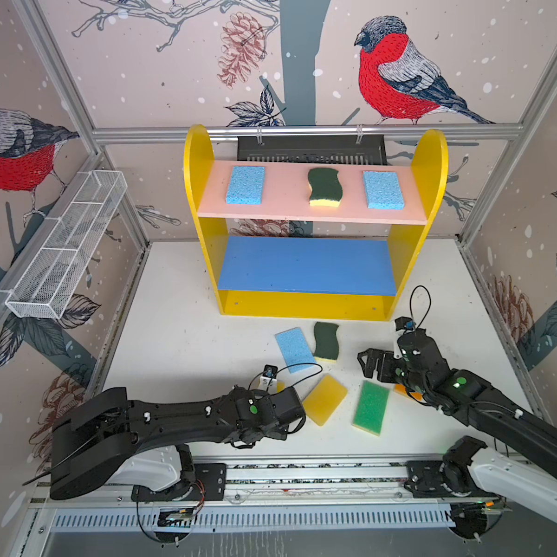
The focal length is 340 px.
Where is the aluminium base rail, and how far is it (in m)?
(236, 479), 0.762 m
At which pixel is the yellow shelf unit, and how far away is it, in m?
(325, 276), 0.950 m
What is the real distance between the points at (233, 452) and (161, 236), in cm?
80.1
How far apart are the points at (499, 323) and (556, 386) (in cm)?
24.9
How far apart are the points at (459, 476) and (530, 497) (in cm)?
13.6
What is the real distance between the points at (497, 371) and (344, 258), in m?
0.510
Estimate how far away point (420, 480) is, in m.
0.742
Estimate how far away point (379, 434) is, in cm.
81.1
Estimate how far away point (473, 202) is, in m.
1.160
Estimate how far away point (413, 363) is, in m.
0.640
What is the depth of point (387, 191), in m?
0.749
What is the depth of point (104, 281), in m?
1.037
